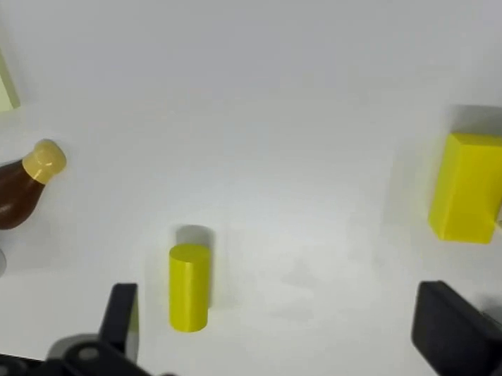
**Which way do you tap the yellow cylinder at 189,255, right or left in this view, to close the gap between it and the rectangular yellow block at 480,155?
A. left B. right**
B

**Suppose the camera were aimed squarely at the yellow cylinder at 189,255. Which way, right or left, should it pan to center the rectangular yellow block at 480,155?
A. left B. right**
B

**If y counts upward from the bottom of the image, does max(y of the yellow cylinder at 189,255, y of the rectangular yellow block at 480,155) equal the y of the yellow cylinder at 189,255?
A. yes B. no**
B

**Using top-left origin pixel coordinates, which of the rectangular yellow block at 480,155 or the yellow cylinder at 189,255 has the maximum vertical coordinate?
A. the yellow cylinder B. the rectangular yellow block**
A

